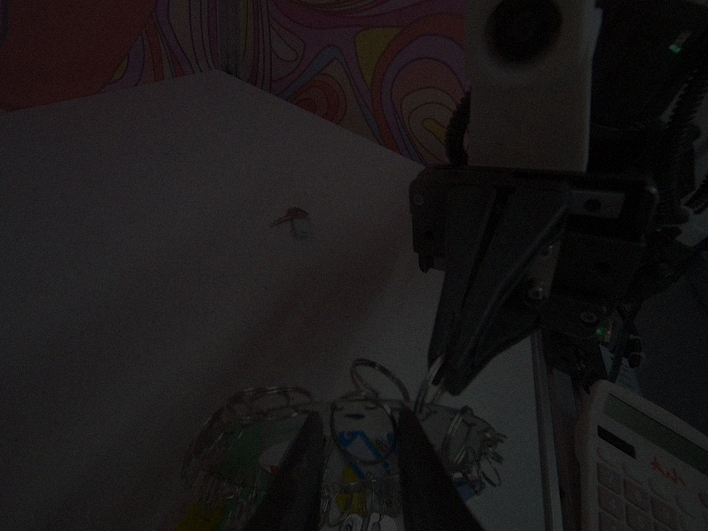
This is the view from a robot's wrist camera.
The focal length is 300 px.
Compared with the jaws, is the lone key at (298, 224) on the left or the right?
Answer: Left
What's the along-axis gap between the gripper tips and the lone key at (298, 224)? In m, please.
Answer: About 0.297 m
